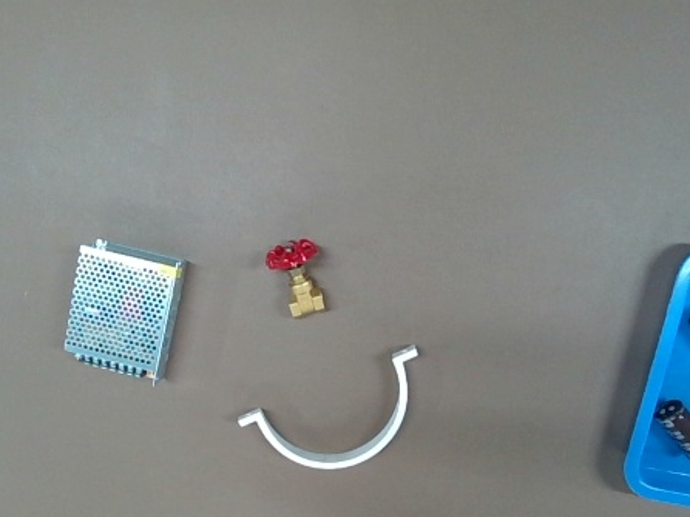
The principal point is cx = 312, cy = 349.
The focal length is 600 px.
Prompt: Express the location of the white curved clip relative to the camera as a 3D vector in mm, with the axes being x right, y forward, z up.
Response: 51, 628, -110

